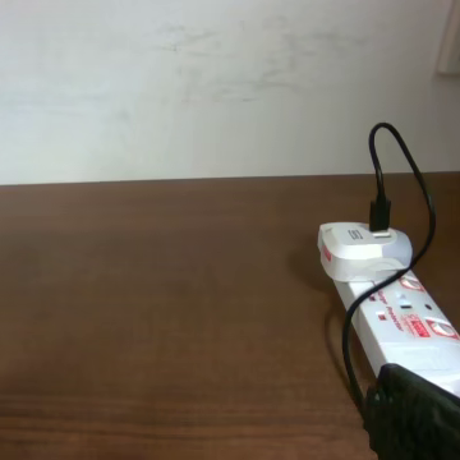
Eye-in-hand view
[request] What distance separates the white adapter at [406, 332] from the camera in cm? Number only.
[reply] 29.6
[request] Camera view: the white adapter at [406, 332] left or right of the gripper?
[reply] right
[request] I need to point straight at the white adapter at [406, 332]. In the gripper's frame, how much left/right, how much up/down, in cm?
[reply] right: 16.4 / down: 12.0
